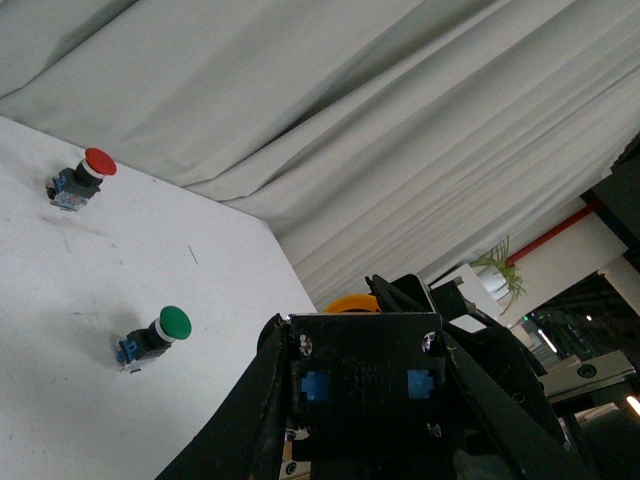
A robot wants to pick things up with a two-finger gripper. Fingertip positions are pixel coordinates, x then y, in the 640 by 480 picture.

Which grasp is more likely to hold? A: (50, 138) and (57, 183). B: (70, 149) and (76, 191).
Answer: B

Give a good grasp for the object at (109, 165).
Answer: [[57, 162], [110, 184]]

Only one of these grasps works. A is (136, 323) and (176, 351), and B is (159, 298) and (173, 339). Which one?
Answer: A

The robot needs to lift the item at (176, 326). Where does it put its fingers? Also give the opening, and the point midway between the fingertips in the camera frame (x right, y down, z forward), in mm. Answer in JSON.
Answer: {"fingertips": [[149, 312], [165, 361]], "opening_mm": 56, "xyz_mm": [-168, 93, 407]}

